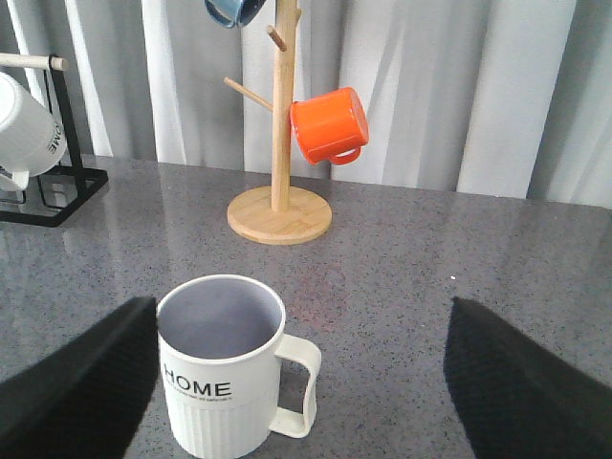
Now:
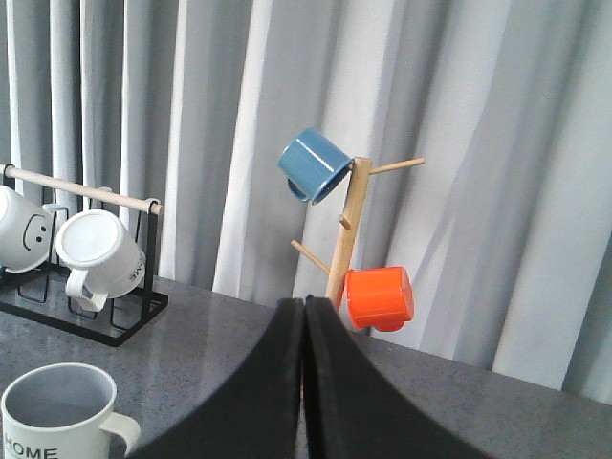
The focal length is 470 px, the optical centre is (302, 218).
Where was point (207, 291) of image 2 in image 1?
[150, 161]
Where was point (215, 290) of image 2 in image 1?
[160, 160]
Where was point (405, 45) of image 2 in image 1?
out of view
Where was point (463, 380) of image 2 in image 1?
[428, 203]
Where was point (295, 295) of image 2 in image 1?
[246, 149]
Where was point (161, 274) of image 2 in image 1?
[97, 153]
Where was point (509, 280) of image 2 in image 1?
[468, 93]
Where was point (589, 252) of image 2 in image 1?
[551, 42]
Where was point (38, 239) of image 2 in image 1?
out of view
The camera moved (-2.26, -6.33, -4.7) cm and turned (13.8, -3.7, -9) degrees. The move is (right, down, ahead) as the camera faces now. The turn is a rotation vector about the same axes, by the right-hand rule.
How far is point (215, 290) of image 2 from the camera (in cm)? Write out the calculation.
Match in image 1: (160, 160)
Lens distortion: small
Without the rotation = (160, 160) rotated by (-13.8, 3.7, 9) degrees = (195, 255)
Disparity in y = 255 - 290 = -35 px
Pixels from centre = 255 - 218 = 37 px
Depth = (focal length * move down - pixels from centre * move ahead) / disparity = (470 * (-6.33) - 37 * (-4.7)) / (-35) = (-2975.1 - (-173.9)) / (-35) = -2801.2 / (-35) = 80.0 cm
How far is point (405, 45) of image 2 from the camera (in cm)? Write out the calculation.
Match in image 1: out of view, so can't triangulate
Estimated depth ~ 62.7 cm
